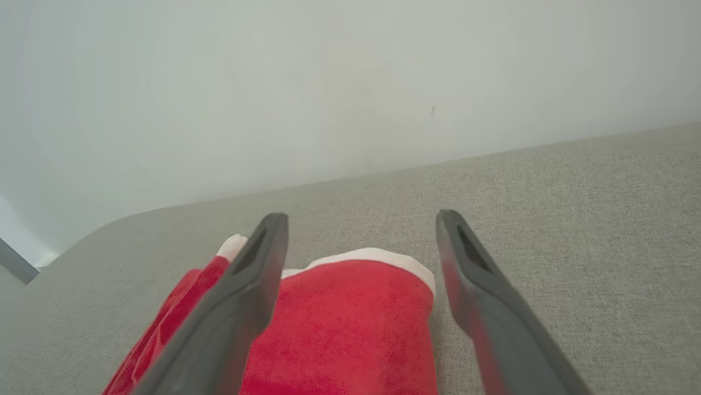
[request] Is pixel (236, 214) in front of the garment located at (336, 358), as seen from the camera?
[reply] Nope.
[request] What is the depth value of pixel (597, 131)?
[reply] About 45.6 cm.
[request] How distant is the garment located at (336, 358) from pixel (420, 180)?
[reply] About 23.6 cm.
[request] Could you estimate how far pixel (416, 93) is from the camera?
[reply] About 50.6 cm.
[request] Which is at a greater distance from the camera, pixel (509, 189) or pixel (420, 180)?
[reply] Pixel (420, 180).
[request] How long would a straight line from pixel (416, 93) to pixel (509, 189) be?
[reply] About 24.5 cm.
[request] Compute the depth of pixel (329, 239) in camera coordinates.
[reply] About 33.2 cm.
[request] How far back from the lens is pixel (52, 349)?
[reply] About 33.7 cm.
